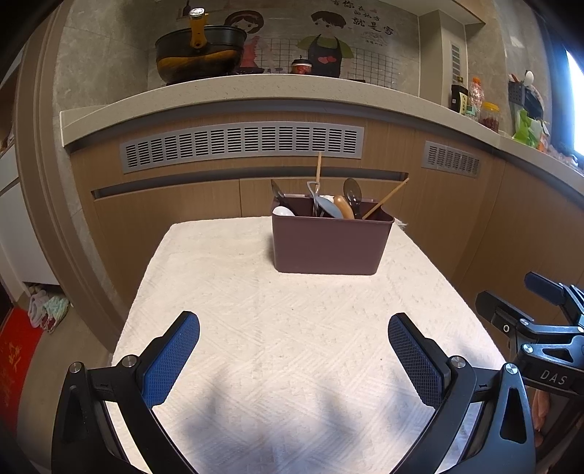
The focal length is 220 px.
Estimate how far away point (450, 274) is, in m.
0.806
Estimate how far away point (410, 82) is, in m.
0.827
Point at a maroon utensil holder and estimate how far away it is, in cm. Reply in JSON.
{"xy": [323, 245], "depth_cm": 34.0}
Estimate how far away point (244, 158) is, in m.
0.466
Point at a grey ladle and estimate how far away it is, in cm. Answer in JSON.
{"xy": [329, 208], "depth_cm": 33.1}
